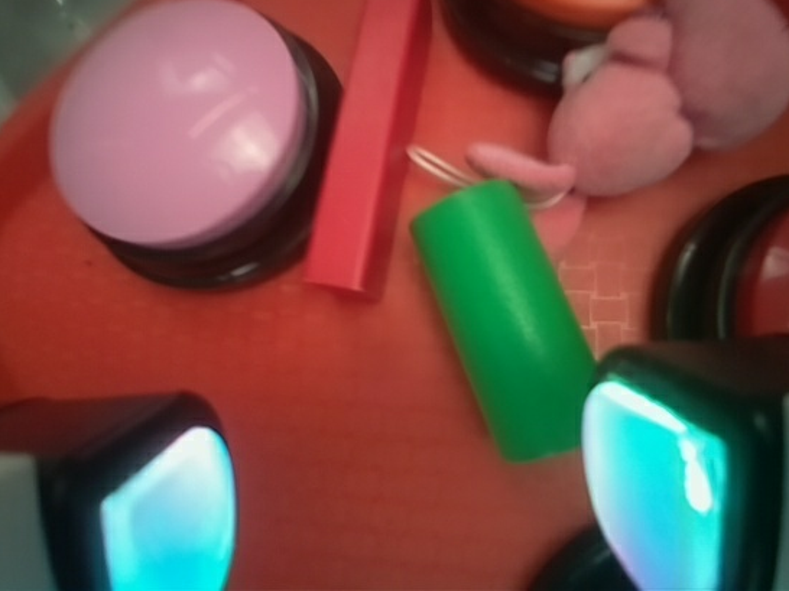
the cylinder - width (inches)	1.0
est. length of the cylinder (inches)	2.3
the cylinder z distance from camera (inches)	4.0
